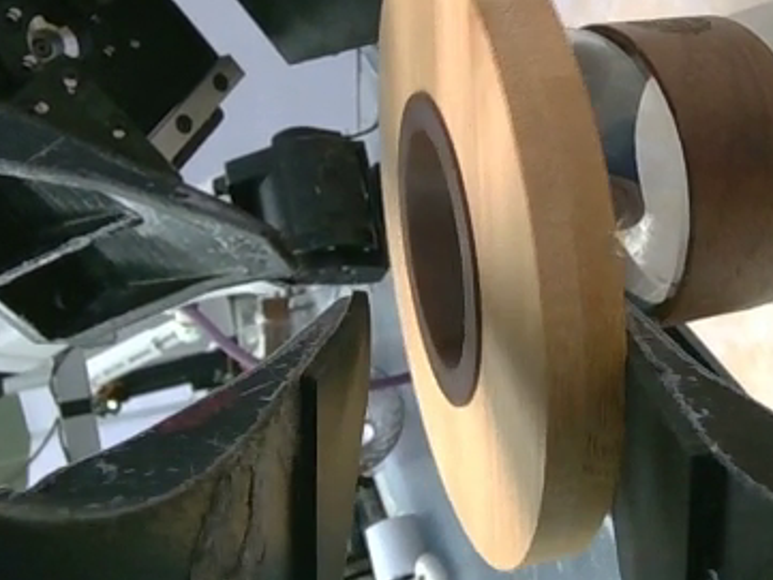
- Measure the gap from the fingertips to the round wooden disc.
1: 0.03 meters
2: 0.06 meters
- 1
